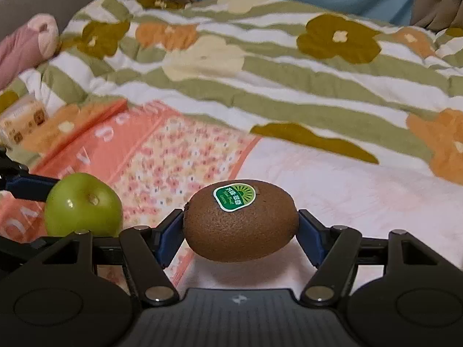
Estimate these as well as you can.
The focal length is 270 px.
The distance between the lens and the kiwi is 11.9cm.
From the lens, the apple is about 13.2cm away.
In the depth comparison of the small packet and the pink plush, the closer one is the small packet.
